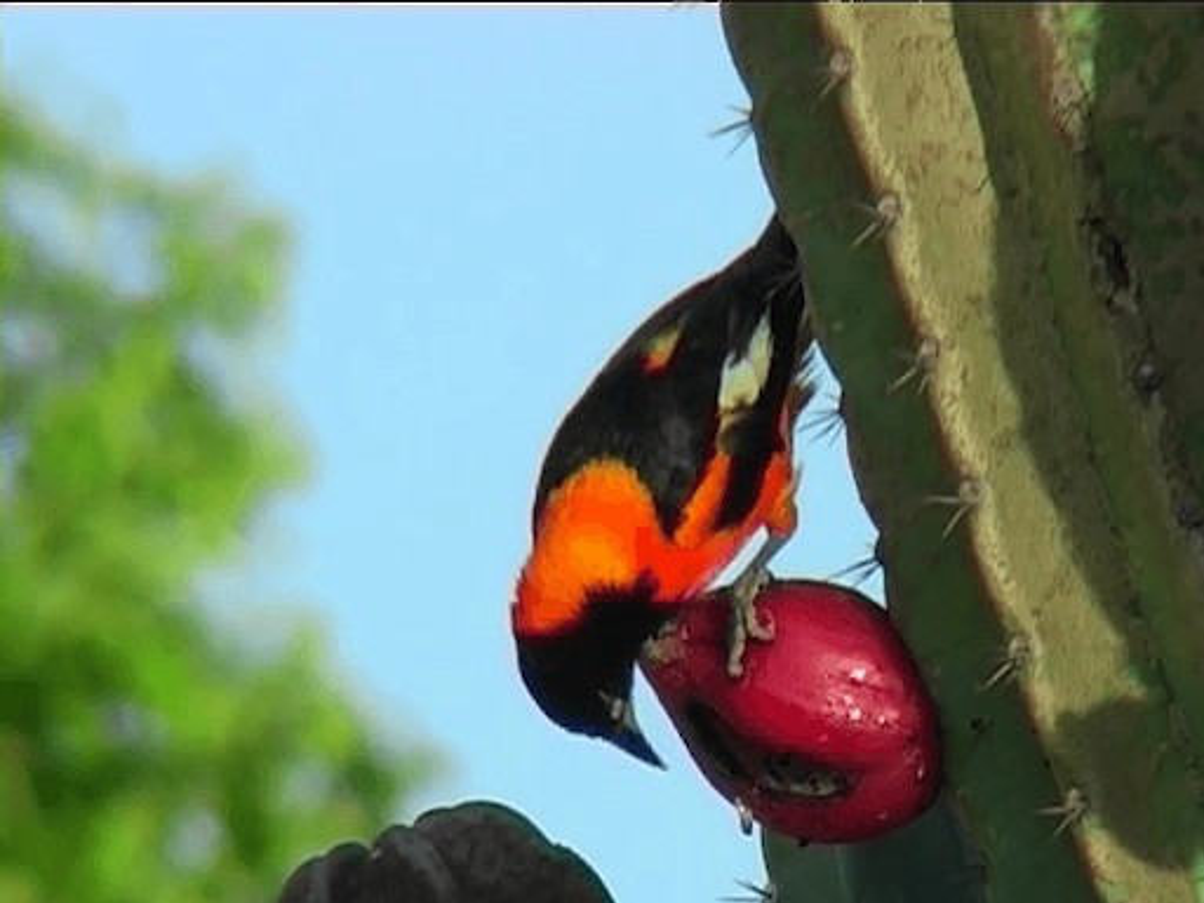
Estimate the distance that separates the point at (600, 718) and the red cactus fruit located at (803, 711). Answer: 13.1 inches
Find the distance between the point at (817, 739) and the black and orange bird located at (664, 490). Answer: 10.1 inches
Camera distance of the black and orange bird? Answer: 44.1 inches
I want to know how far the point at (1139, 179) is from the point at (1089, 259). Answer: 0.9 inches
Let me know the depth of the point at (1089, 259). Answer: 32.4 inches
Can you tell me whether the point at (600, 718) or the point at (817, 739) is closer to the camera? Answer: the point at (817, 739)
